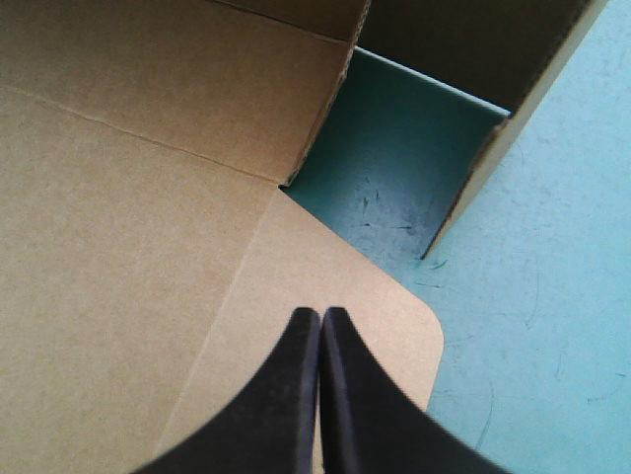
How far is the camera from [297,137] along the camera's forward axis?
0.26m

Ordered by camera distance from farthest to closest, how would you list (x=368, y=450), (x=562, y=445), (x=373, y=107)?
(x=373, y=107), (x=562, y=445), (x=368, y=450)

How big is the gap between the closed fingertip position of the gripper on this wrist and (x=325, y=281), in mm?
107

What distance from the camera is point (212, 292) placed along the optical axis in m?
0.23

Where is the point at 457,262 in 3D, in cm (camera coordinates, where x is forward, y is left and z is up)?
(23.2, -6.8, -2.3)

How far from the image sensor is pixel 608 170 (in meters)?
0.25

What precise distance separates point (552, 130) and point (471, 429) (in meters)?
0.15

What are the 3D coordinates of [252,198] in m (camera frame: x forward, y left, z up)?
(0.244, 0.031, 0.008)

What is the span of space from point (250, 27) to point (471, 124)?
135mm

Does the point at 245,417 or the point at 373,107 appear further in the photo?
the point at 373,107

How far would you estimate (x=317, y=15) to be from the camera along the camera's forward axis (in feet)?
0.87

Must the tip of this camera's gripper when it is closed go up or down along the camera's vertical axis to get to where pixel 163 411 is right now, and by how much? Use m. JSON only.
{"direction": "down", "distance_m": 0.052}

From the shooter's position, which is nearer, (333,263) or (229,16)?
(333,263)

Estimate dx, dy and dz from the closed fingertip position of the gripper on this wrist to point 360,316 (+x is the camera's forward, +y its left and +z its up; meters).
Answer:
(0.102, -0.020, -0.015)

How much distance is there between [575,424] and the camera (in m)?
0.21

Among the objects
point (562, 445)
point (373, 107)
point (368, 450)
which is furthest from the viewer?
point (373, 107)

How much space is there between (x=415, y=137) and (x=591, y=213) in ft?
0.30

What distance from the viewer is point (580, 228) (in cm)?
23.8

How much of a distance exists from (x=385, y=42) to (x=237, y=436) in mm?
232

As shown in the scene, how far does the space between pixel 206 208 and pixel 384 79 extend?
4.67 inches

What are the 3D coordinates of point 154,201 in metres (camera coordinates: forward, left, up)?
(0.244, 0.080, 0.006)

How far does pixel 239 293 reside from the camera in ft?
0.75

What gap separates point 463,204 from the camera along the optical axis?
0.24 metres

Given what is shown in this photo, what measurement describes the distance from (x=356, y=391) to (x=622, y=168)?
229mm

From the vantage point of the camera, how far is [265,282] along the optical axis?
0.753 feet

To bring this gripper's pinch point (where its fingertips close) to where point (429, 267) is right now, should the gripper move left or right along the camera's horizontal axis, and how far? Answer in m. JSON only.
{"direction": "right", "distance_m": 0.053}

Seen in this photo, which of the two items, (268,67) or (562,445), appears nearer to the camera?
(562,445)
